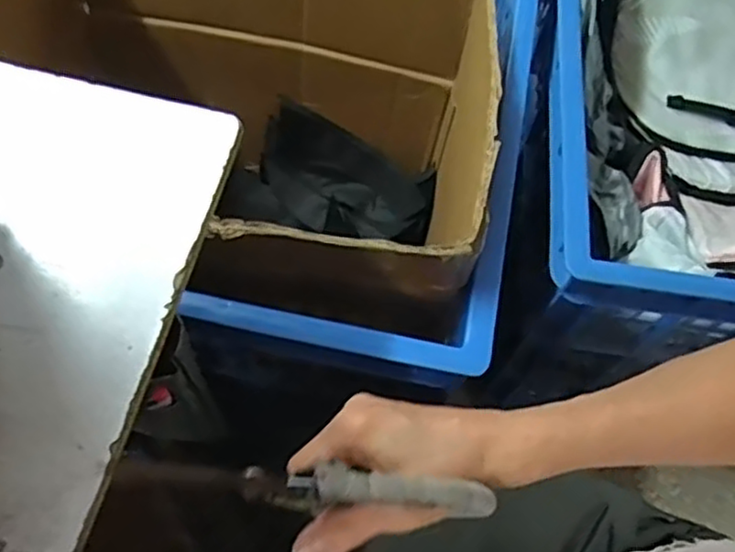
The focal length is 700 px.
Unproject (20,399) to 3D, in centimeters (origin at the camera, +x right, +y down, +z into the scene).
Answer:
(-18.0, 6.4, 36.3)

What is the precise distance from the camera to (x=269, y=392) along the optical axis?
76.9 cm

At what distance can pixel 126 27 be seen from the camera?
87.7cm

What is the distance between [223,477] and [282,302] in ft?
1.215

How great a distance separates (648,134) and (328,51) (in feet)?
1.428

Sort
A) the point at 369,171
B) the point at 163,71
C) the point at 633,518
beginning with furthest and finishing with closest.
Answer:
the point at 369,171
the point at 163,71
the point at 633,518

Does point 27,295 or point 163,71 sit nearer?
point 27,295

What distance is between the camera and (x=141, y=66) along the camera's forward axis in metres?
0.911

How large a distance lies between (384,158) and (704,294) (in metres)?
0.503

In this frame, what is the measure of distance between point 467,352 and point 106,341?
0.316 metres

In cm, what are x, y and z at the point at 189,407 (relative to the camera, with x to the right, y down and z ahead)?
(-14.7, 10.9, 58.0)

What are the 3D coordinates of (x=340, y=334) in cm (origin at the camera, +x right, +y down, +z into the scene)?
(-2.3, 5.0, 59.7)

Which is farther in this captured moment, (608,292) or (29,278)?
(608,292)

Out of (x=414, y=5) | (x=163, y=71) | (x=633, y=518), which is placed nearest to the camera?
(x=633, y=518)

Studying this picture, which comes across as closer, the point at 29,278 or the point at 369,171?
the point at 29,278

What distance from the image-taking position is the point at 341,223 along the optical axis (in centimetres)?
103.0

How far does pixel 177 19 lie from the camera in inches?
34.34

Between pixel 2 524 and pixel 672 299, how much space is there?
1.834 feet

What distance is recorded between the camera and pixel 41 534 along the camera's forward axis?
338 mm

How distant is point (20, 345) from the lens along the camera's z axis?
1.232 feet

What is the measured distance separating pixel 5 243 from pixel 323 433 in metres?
0.215

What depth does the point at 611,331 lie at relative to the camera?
80.3 centimetres

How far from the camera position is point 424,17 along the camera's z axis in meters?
0.809
